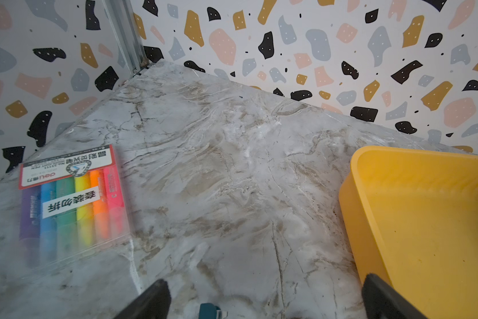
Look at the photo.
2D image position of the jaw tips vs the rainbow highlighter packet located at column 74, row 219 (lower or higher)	Lower.
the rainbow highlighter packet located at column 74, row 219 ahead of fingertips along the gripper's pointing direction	9.9 cm.
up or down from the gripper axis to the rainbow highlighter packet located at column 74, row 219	Down.
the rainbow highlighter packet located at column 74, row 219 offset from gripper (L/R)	Left by 19.6 cm.
